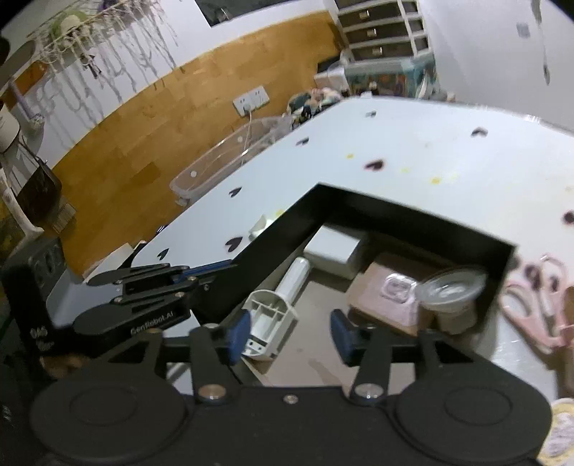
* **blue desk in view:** No.
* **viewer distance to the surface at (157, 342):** 7.6 cm.
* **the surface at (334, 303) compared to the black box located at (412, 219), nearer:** The black box located at (412, 219).
